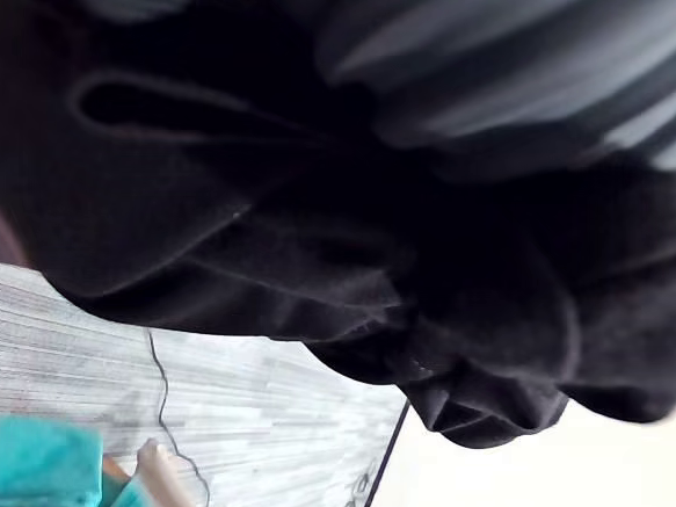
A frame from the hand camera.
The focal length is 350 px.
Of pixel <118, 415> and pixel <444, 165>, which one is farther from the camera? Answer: pixel <118, 415>
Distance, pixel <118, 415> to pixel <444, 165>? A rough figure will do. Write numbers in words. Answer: thirty-seven inches
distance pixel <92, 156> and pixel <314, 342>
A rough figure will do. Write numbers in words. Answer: three inches
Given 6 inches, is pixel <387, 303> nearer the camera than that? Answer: yes
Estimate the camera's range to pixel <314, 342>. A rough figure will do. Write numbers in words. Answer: five inches
